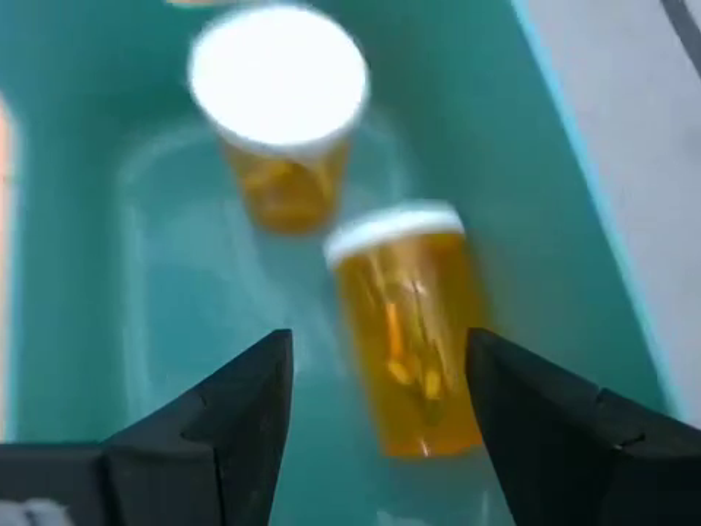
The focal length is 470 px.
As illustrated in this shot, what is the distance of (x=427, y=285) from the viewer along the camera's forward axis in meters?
0.139

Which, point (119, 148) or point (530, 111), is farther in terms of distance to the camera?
point (119, 148)

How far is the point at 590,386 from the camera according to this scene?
7.6cm

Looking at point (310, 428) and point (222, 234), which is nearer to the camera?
point (310, 428)

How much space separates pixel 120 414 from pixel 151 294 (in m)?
0.042

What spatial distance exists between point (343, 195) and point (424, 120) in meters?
0.041

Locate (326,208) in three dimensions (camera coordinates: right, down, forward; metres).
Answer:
(-0.009, -0.020, 0.172)

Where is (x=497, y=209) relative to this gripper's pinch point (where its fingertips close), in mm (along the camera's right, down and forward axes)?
(36, -35, 29)

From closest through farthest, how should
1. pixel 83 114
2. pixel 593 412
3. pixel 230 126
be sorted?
pixel 593 412
pixel 230 126
pixel 83 114

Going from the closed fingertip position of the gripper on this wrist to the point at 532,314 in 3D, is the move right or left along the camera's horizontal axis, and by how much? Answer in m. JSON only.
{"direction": "right", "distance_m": 0.042}

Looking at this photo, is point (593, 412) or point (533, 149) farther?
point (533, 149)

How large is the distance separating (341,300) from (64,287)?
9.0 cm

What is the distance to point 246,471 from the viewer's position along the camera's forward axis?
0.225 ft

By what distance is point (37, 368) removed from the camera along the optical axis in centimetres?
11.8

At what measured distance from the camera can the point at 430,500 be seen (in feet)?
0.495

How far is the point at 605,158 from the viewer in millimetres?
203

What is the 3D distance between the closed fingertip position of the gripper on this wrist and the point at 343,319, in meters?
0.061

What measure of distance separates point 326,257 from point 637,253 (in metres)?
0.123

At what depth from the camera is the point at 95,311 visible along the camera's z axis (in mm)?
150

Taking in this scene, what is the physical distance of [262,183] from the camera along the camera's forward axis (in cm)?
14.7

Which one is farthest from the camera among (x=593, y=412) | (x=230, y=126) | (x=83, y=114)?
(x=83, y=114)

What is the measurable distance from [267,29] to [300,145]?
0.118ft

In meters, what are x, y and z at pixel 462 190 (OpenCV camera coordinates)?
(0.036, -0.024, 0.155)

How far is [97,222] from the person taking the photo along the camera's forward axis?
0.162 meters

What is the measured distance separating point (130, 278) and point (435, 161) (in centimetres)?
11.8

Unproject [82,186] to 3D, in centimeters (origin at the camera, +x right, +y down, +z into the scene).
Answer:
(-9.2, -2.6, 15.7)

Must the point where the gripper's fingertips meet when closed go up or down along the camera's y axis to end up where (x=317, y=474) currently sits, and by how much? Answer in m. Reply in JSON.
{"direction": "down", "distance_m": 0.049}
